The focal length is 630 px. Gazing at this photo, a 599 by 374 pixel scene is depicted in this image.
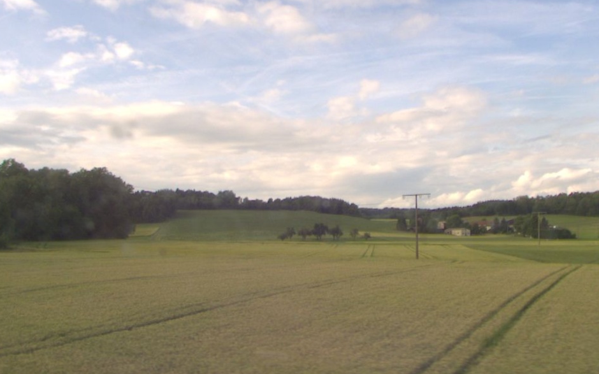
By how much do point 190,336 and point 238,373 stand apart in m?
9.23

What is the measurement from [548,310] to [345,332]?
17.3m

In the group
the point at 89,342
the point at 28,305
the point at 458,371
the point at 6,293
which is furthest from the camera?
the point at 6,293

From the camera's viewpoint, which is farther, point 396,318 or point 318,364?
point 396,318

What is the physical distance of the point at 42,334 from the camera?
35073mm

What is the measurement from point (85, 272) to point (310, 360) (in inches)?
2197

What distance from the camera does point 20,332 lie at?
35366 mm

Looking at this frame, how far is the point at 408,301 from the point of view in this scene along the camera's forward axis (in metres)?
50.6

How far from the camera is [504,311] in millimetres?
45072

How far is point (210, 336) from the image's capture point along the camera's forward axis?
117 ft

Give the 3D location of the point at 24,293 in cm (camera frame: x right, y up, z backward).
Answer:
(-2488, -913, -5488)

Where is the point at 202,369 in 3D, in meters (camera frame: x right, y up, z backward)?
(-4.37, -7.87, -27.42)

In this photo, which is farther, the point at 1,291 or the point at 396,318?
the point at 1,291

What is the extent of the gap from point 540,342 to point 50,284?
1859 inches

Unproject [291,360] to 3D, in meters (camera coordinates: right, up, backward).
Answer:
(-0.39, -8.08, -29.72)

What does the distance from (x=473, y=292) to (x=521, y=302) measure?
7.76 meters

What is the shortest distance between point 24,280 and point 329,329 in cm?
4166

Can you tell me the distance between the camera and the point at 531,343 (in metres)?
33.7

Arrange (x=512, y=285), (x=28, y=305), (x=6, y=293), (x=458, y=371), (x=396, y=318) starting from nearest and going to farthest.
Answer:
(x=458, y=371)
(x=396, y=318)
(x=28, y=305)
(x=6, y=293)
(x=512, y=285)

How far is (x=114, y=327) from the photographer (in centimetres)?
3761

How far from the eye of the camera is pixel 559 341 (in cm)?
3424

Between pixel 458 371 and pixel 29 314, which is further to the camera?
pixel 29 314

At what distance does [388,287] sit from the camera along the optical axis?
63.6 metres
